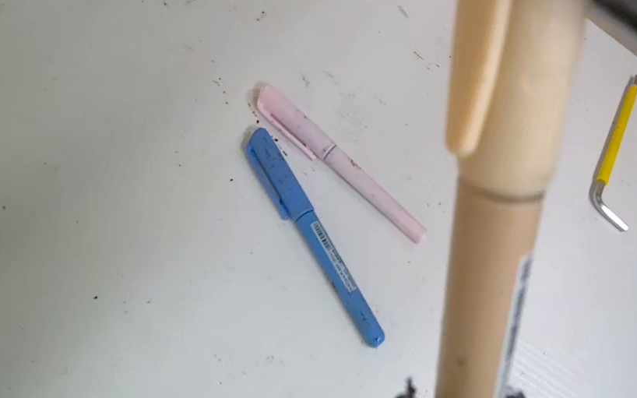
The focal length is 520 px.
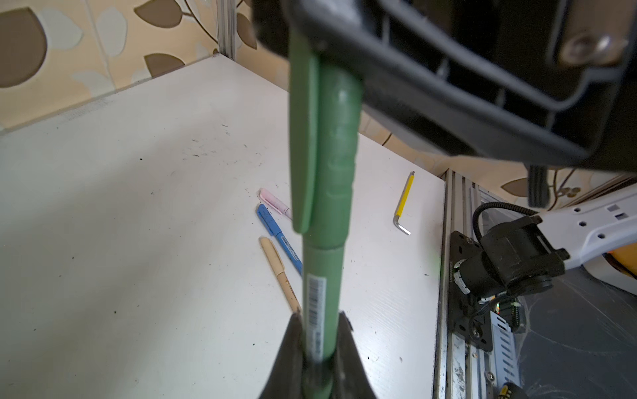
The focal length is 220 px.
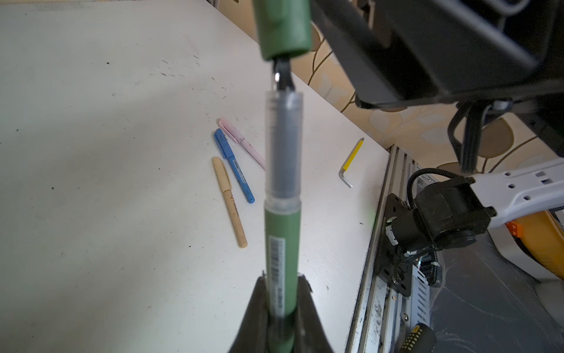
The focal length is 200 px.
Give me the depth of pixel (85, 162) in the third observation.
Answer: Maybe 9.6 in.
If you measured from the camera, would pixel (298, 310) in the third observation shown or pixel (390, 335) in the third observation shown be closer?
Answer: It's pixel (298, 310) in the third observation shown.
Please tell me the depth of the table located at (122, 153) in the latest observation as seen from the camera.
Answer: Roughly 10.5 in.
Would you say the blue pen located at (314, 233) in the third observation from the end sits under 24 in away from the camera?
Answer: yes
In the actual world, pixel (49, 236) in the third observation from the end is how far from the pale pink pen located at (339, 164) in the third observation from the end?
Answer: Straight line: 5.8 in.
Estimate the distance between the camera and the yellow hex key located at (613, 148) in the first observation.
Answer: The depth is 16.1 in.
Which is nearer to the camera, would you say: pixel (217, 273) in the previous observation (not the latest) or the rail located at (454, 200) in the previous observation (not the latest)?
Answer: Looks like pixel (217, 273) in the previous observation (not the latest).
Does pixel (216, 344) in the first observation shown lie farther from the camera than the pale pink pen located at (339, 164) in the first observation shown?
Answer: no
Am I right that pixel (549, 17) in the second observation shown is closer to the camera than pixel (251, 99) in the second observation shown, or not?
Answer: yes
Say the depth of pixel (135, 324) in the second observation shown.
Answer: It's 9.8 in away.
